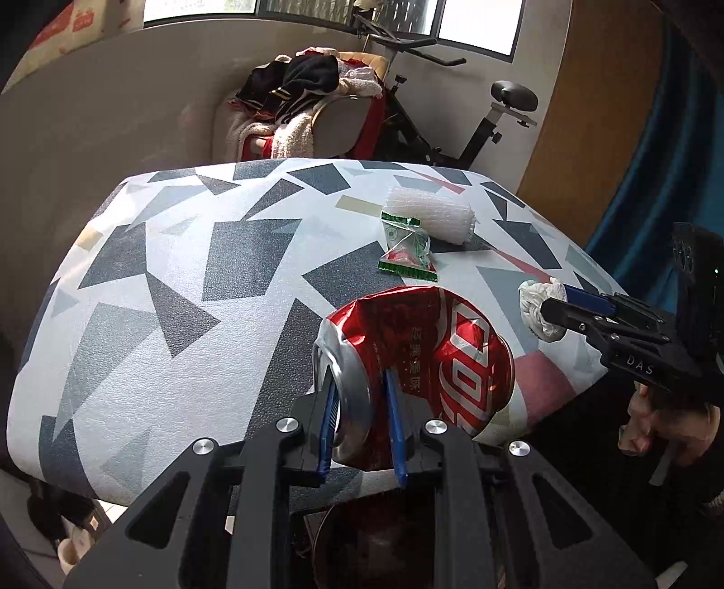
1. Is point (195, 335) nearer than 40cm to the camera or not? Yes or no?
Yes
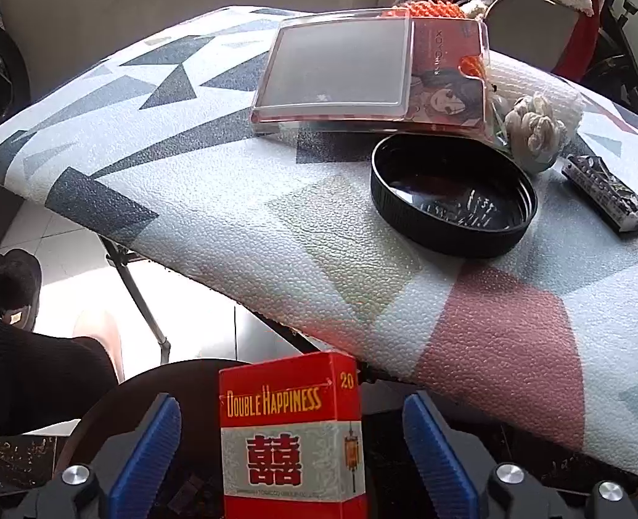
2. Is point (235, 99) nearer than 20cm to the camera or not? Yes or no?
No
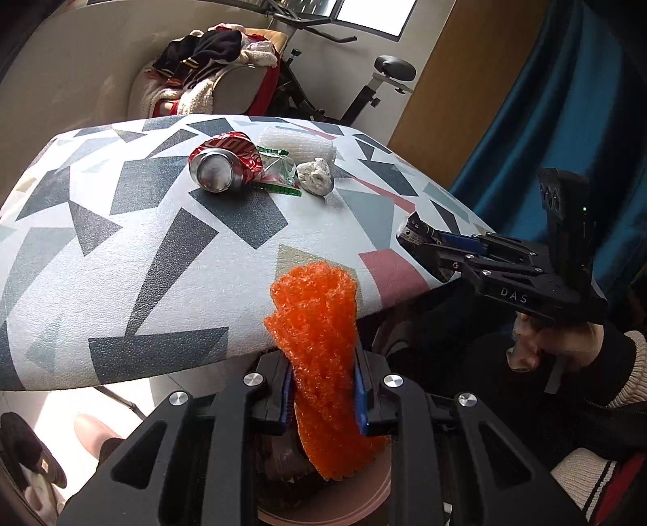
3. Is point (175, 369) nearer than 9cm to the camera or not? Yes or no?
No
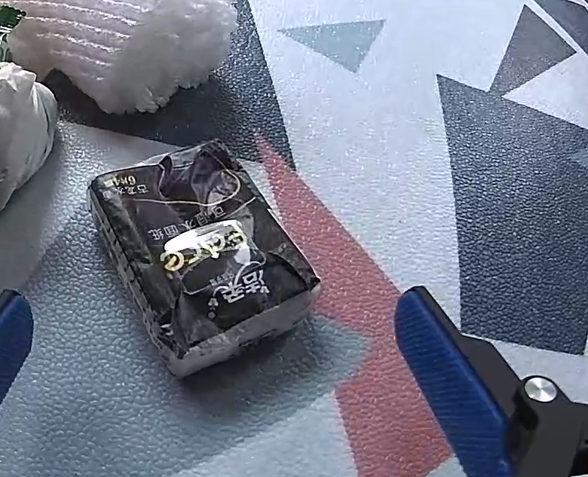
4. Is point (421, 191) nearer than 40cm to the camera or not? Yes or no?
Yes
